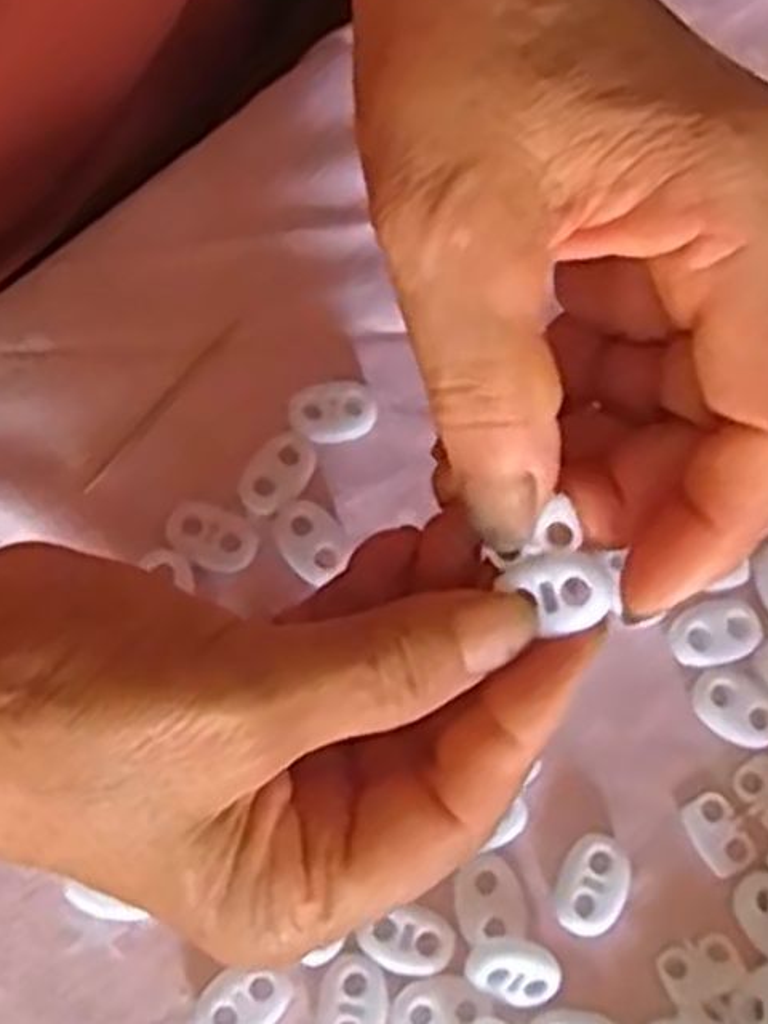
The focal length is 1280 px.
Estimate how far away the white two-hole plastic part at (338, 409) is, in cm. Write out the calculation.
Edge pixels: (287, 412), (378, 412)
Real span ≈ 2.3 cm
Span in the image = 378 - 287 = 91 px
Distance from the camera = focal length · real span / span in the image = 1280 · 2.3 / 91 = 32.4 cm
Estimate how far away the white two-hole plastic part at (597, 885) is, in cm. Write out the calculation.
Edge pixels: (610, 836), (572, 934)
Real span ≈ 2.4 cm
Span in the image = √((610 - 572)² + (934 - 836)²) = 105 px
Distance from the camera = focal length · real span / span in the image = 1280 · 2.4 / 105 = 29.3 cm
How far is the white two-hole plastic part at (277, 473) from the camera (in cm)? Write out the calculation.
Edge pixels: (303, 438), (249, 513)
Real span ≈ 2.3 cm
Span in the image = √((303 - 249)² + (513 - 438)²) = 92 px
Distance from the camera = focal length · real span / span in the image = 1280 · 2.3 / 92 = 32.0 cm
